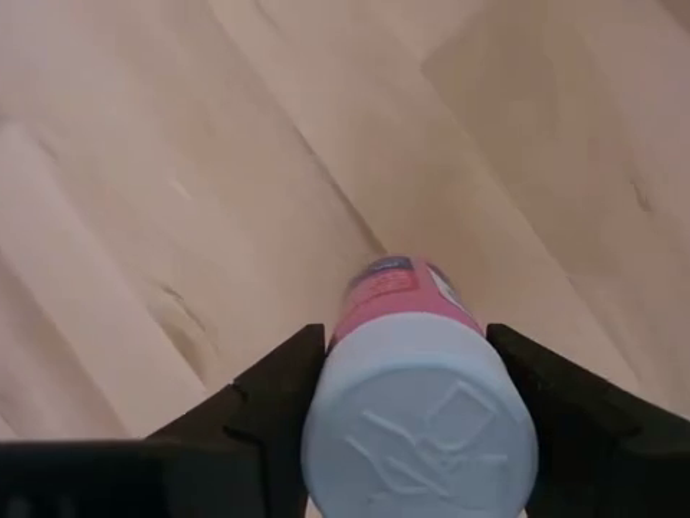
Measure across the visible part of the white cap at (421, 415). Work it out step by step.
Actual span ≈ 3.5 cm
Endpoints: (309, 415), (528, 415)
Span in pixels = 528 - 309 = 219 px
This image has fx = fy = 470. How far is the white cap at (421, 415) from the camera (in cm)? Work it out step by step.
Distance = focal length × actual span / span in pixels = 470 × 3.5 / 219 = 7.5 cm
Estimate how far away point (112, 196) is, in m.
0.186
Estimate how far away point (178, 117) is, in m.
0.178
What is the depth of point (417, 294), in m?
0.097
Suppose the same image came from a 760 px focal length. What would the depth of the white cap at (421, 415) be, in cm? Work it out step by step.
Distance = focal length × actual span / span in pixels = 760 × 3.5 / 219 = 12.1 cm
